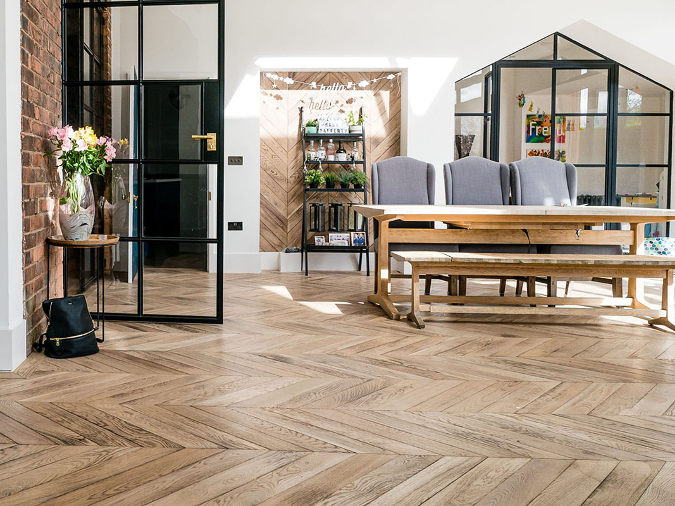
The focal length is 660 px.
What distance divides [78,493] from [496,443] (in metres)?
1.26

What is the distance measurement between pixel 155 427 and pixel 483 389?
133 cm

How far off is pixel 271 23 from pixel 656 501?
629 cm

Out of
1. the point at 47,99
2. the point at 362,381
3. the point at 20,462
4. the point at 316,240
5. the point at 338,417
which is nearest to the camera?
the point at 20,462

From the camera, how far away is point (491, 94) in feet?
24.2

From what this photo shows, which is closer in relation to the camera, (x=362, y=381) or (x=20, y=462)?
(x=20, y=462)

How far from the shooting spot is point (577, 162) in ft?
24.7

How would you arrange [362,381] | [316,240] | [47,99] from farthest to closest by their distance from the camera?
[316,240]
[47,99]
[362,381]

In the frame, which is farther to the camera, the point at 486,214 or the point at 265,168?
the point at 265,168

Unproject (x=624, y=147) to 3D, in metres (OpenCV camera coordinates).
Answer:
(3.30, -1.22, 7.51)

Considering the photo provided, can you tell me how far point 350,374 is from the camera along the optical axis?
117 inches

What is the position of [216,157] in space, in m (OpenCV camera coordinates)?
(-0.72, -0.57, 3.94)

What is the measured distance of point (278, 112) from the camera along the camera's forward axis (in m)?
7.31

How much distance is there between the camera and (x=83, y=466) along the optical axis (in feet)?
6.37

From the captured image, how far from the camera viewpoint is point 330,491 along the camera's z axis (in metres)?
1.78

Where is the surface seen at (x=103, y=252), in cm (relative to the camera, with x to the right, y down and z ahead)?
(-140, 0, 396)

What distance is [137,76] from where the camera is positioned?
389 cm

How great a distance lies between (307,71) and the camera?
7232mm

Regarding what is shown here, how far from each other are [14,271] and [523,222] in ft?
10.3

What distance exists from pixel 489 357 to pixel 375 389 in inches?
32.9

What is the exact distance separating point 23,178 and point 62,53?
1.00 metres

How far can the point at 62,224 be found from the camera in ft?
11.2
